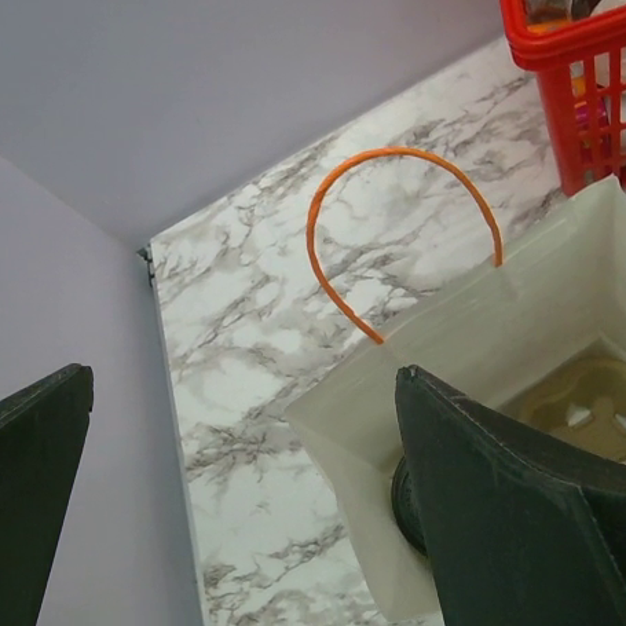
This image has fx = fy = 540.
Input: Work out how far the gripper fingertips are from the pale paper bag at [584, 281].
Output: 0.258 meters
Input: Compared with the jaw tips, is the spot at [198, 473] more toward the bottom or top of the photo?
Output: bottom
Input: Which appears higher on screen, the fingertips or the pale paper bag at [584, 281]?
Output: the pale paper bag at [584, 281]
